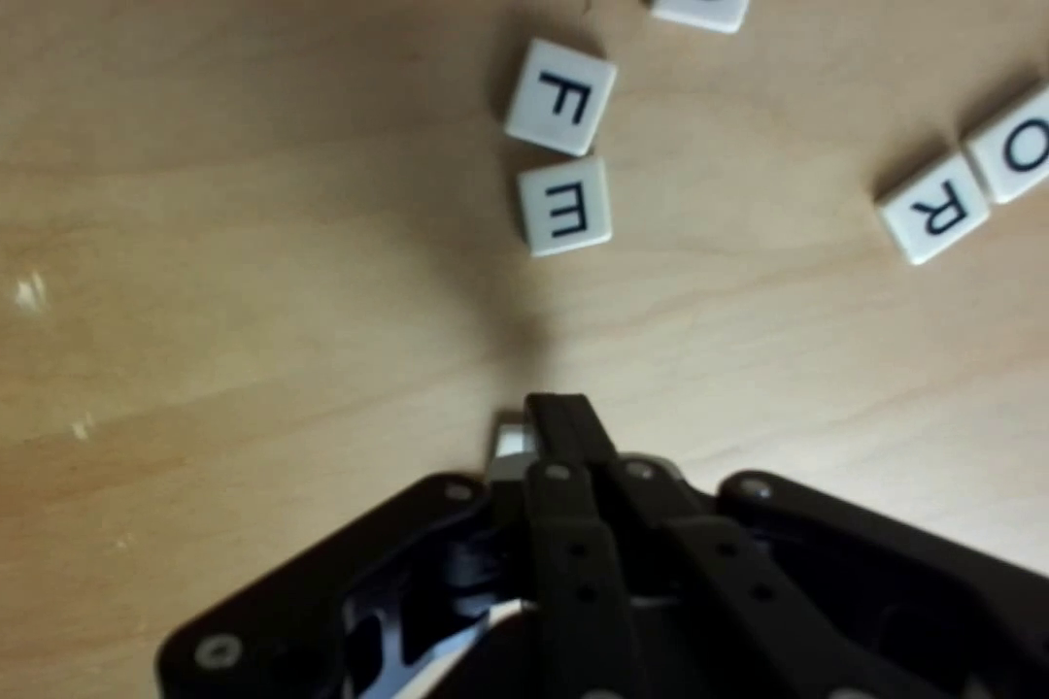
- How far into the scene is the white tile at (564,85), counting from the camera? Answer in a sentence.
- The range from the camera to the white tile at (564,85) is 14.4 centimetres.
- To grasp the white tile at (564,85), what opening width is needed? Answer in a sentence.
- The white tile at (564,85) is approximately 1.9 centimetres in width.
